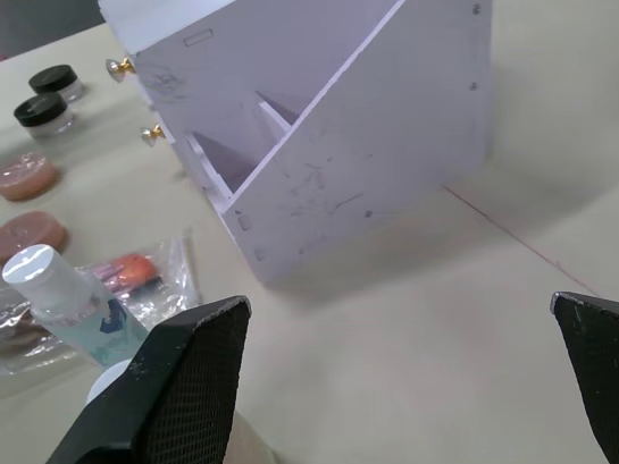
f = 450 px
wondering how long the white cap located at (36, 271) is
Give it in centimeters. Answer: 3.2
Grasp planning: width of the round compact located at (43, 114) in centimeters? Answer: 4.8
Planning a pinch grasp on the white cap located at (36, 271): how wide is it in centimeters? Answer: 2.1
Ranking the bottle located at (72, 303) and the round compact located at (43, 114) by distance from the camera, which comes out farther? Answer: round compact
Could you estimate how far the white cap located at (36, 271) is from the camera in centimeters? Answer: 17.4
